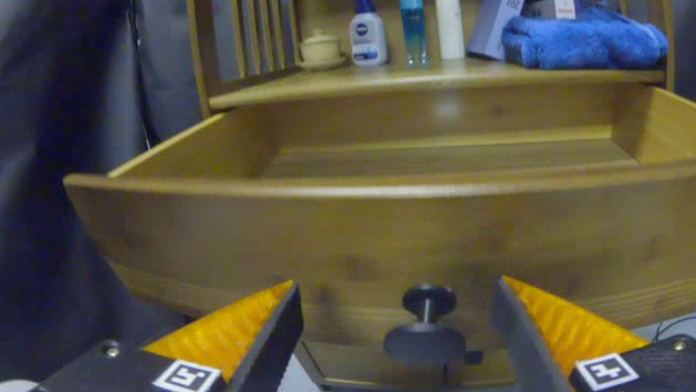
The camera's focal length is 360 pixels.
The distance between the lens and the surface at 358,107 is 470 millimeters.
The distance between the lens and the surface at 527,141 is 437 millimeters.
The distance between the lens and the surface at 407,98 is 448 millimeters.
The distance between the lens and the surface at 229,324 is 115 millimeters.
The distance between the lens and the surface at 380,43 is 568 millimeters.
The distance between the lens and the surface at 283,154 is 539 millimeters.
